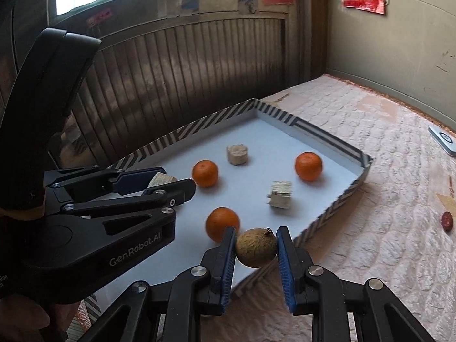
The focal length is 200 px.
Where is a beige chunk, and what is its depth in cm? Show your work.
Pixel: (237, 152)
Edge pixels: (237, 144), (237, 165)
Size in the image = 165 - 144 = 21 px
Actual size ≈ 2.7 cm
Distance = focal length * actual size / size in the image = 200 * 2.7 / 21 = 25.7 cm
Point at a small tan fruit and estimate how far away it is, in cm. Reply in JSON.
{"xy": [255, 246], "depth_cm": 10.4}
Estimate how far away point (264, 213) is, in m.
0.20
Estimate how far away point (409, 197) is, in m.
0.20
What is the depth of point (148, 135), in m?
0.38
